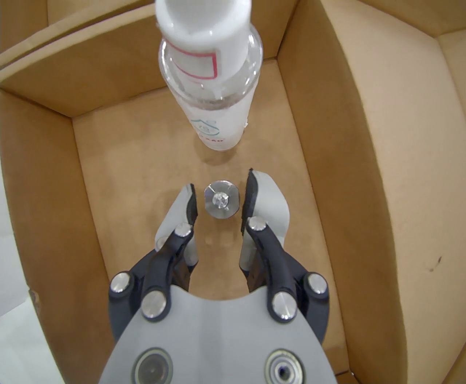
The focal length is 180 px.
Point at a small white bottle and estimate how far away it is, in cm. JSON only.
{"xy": [211, 54], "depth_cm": 4.8}
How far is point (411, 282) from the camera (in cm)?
9.4
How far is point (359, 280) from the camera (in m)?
0.123
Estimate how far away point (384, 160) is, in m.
0.092
